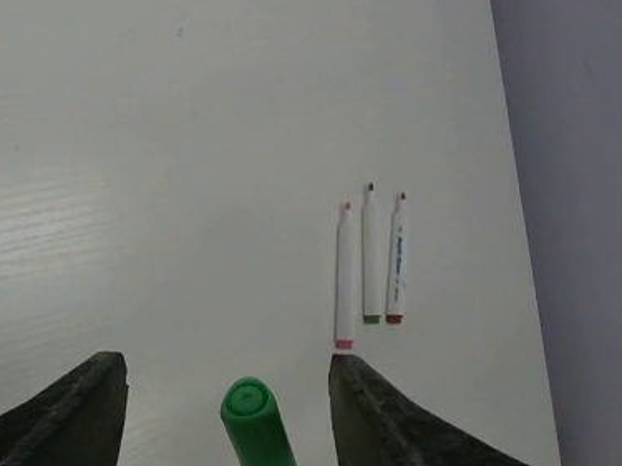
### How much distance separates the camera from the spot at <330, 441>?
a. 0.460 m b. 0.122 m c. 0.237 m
a

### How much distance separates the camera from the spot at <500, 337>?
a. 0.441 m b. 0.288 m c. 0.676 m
c

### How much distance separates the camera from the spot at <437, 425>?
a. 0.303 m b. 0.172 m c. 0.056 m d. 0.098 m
d

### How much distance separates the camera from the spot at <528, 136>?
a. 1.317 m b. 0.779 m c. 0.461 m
b

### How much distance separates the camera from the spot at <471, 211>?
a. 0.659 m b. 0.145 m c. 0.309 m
a

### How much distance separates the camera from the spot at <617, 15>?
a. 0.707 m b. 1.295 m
a

